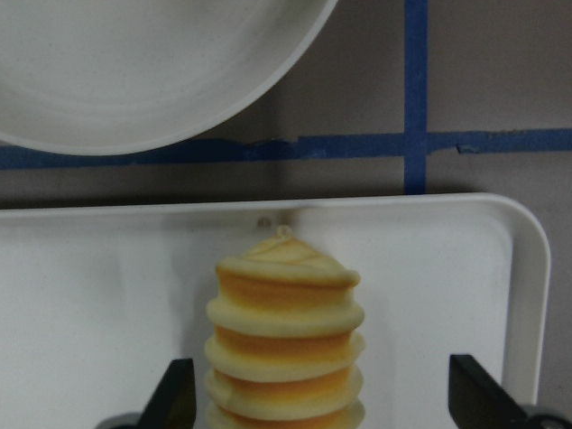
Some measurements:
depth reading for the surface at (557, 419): 0.101 metres
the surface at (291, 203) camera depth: 0.178 metres
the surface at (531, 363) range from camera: 0.194 metres
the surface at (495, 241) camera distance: 0.191 metres
